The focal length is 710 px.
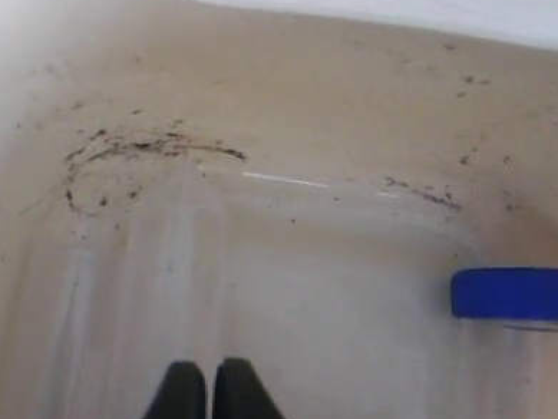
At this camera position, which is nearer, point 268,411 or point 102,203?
point 268,411

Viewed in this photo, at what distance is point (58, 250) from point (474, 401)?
0.13 metres

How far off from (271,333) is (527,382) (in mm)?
74

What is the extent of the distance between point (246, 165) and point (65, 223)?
5.7 centimetres

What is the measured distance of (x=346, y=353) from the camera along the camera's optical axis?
209mm

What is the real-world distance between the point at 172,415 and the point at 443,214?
0.454 feet

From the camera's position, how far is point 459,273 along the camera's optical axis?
20.9 centimetres

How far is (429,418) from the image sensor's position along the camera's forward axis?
0.21m

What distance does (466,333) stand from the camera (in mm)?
211

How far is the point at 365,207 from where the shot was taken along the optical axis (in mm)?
215

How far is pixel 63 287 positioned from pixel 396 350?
0.10 m

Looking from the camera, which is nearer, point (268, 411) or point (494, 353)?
point (268, 411)

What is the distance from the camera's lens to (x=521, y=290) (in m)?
0.20

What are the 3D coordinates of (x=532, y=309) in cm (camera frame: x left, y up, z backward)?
(-6.6, -2.6, -19.4)

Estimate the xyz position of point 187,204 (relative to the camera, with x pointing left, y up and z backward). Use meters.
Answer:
(0.028, 0.002, -0.212)

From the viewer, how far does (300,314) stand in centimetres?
21.0

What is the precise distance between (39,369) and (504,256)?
13.9 cm

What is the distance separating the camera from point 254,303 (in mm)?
209

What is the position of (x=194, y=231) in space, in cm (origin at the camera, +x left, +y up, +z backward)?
(2.5, -0.7, -21.1)

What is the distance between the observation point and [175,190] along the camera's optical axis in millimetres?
213
